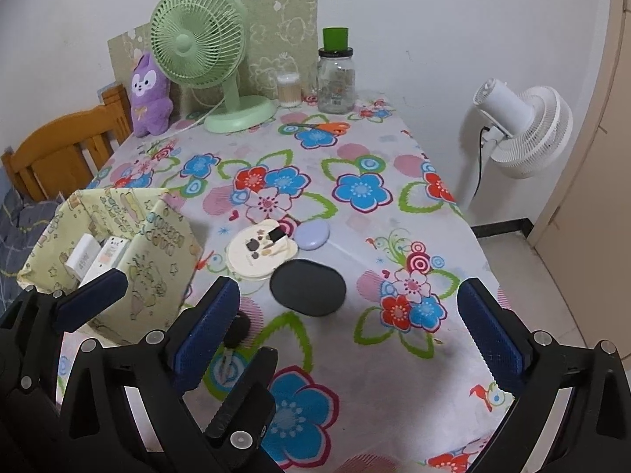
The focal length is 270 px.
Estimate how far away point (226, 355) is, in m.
0.20
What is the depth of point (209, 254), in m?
0.28
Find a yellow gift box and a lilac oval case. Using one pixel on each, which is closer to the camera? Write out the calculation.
Yellow gift box: at (158, 262), depth ≈ 19.8 cm
Lilac oval case: at (311, 235), depth ≈ 30.0 cm
Depths: 19.8 < 30.0
Answer: yellow gift box
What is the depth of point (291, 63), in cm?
60.1
